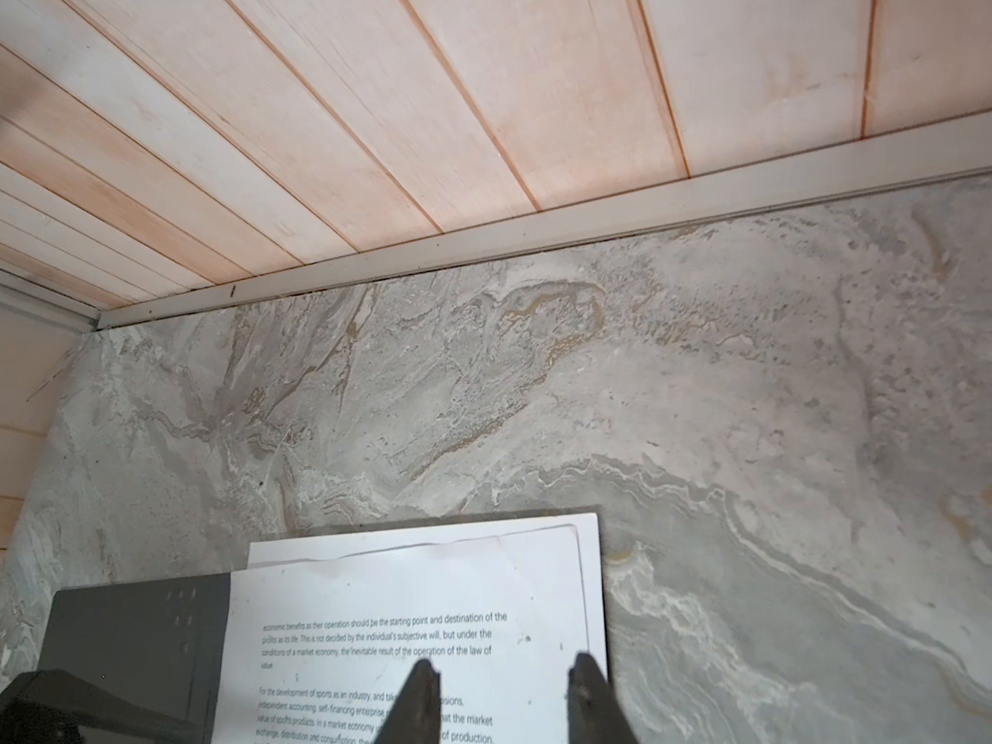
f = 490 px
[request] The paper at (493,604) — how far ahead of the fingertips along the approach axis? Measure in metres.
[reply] Around 0.079 metres.
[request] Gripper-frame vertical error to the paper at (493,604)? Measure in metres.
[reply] Down: 0.066 metres.
